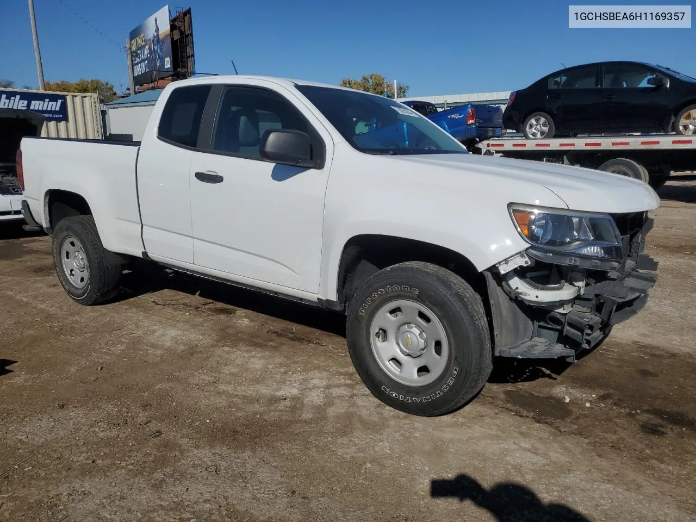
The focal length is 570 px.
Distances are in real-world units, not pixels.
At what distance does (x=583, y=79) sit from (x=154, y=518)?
11.5 metres

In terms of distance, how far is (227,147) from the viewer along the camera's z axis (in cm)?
403

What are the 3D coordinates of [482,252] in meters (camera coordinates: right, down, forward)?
(0.67, -0.04, 2.84)

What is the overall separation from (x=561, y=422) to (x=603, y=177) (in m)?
1.46

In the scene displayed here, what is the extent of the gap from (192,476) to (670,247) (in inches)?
288

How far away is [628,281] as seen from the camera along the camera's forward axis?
3.34 m

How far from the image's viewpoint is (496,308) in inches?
117

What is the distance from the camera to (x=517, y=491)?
2.59 meters

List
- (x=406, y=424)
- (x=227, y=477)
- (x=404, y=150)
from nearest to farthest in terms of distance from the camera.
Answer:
1. (x=227, y=477)
2. (x=406, y=424)
3. (x=404, y=150)

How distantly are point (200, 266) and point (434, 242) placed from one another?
199 cm

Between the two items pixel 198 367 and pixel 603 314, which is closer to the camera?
pixel 603 314

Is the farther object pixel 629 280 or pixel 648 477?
pixel 629 280

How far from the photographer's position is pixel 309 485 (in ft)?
8.61

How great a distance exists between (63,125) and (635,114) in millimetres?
16715

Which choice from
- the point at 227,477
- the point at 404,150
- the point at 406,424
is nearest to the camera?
the point at 227,477

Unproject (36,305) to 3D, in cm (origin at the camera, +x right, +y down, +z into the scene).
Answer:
(-296, 42, 543)

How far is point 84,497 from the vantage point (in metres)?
2.53

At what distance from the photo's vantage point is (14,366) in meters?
3.99

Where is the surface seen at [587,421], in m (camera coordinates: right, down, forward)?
(1.36, 0.91, 3.24)

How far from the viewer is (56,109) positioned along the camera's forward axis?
1852 cm

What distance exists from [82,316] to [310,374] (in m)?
2.46

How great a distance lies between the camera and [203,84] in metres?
4.35

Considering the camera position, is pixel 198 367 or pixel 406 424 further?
pixel 198 367
